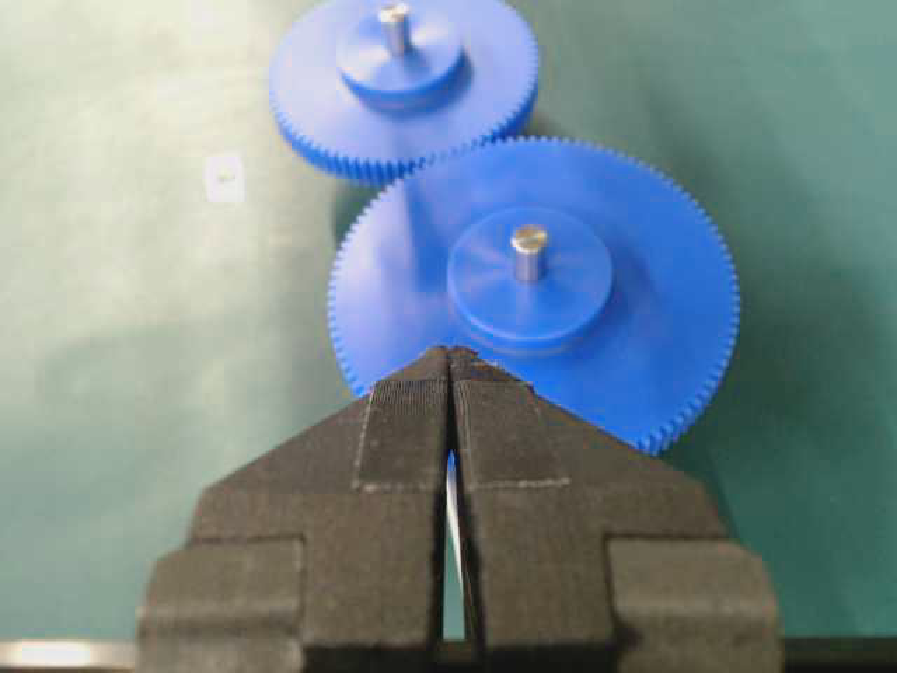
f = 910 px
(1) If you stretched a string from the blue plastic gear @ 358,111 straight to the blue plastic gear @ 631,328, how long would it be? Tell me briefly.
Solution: Around 150 millimetres.
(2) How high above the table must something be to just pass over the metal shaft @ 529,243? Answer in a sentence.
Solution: It reaches 75 millimetres.
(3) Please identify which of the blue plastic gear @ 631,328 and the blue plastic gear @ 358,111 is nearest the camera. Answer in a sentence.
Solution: The blue plastic gear @ 631,328 is nearer.
